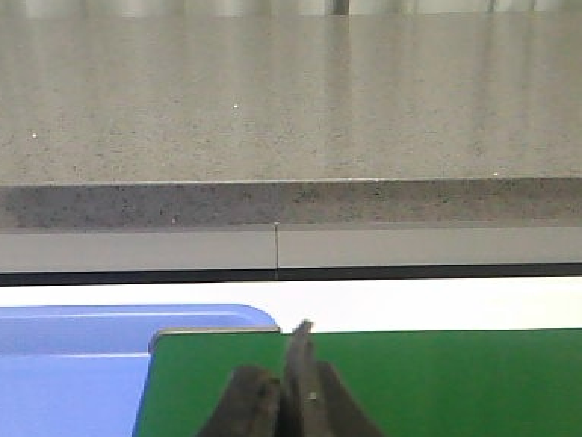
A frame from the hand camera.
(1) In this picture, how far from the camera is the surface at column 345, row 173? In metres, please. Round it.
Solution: The surface at column 345, row 173 has a depth from the camera of 0.61 metres.
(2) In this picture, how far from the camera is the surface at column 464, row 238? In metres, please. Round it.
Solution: The surface at column 464, row 238 has a depth from the camera of 0.62 metres.
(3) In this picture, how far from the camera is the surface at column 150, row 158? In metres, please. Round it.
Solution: The surface at column 150, row 158 has a depth from the camera of 0.64 metres.
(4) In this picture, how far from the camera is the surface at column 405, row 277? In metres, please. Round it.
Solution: The surface at column 405, row 277 has a depth from the camera of 0.64 metres.
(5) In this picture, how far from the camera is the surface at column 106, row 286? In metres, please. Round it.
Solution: The surface at column 106, row 286 has a depth from the camera of 0.63 metres.
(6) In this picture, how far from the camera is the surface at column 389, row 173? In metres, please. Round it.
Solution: The surface at column 389, row 173 has a depth from the camera of 0.60 metres.
